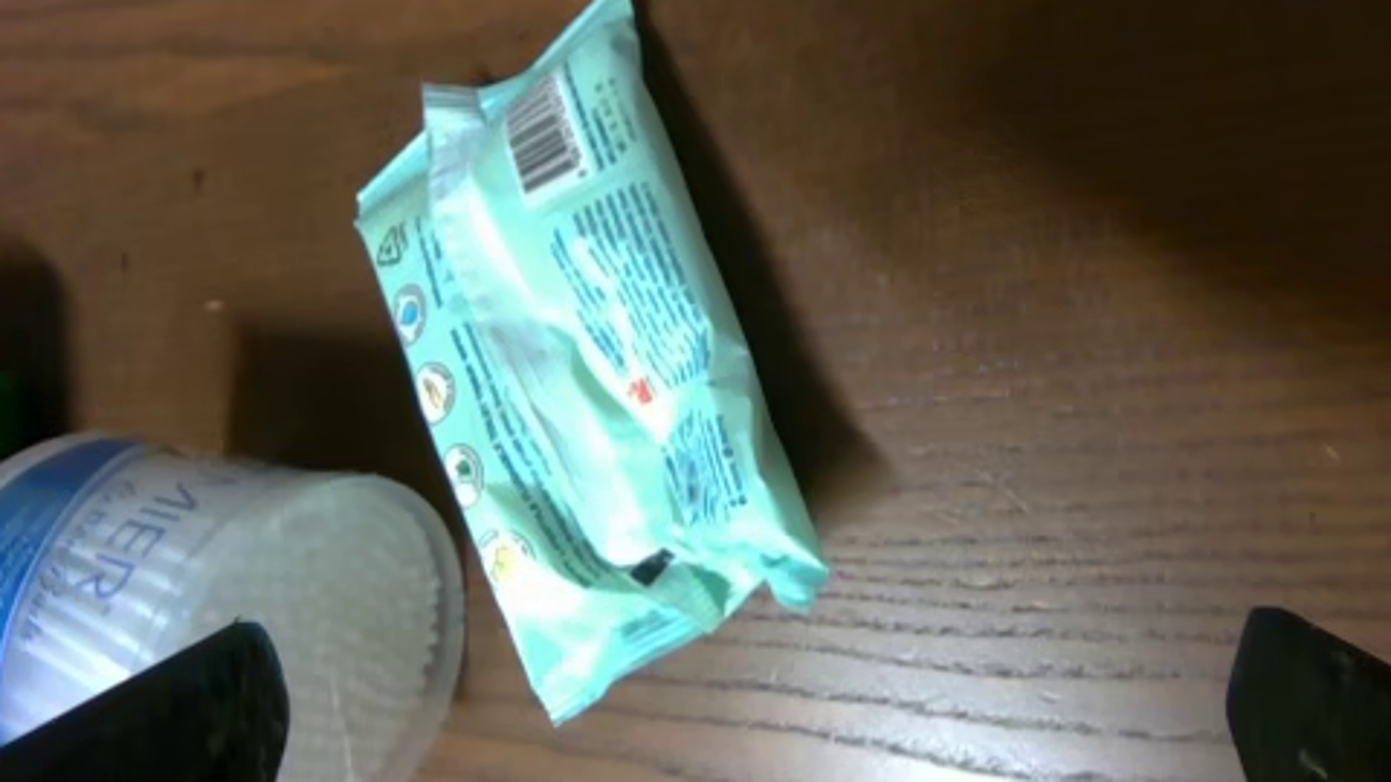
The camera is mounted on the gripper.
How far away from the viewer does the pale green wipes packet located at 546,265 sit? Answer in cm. About 18.5 centimetres.
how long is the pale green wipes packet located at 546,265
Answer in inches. 5.0 inches, roughly.
